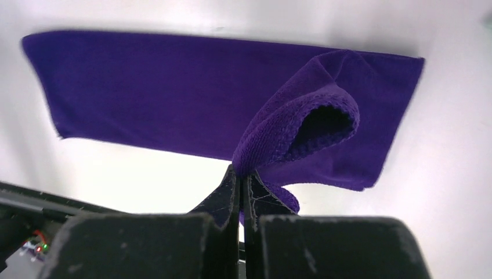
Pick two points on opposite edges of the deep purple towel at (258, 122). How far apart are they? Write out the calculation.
Real size ≈ 43.7 cm
Edges: (48, 101), (393, 137)
Apparent size = √((393 - 48)² + (137 - 101)²) = 347 px
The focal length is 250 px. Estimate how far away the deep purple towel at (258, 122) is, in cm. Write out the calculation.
Distance = focal length × real size / apparent size = 250 × 43.7 / 347 = 31.5 cm
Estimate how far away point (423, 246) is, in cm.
34.2
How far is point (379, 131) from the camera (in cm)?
27.6
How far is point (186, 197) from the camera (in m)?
0.38
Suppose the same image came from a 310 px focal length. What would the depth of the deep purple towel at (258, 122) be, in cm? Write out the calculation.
Distance = focal length × real size / apparent size = 310 × 43.7 / 347 = 39.0 cm
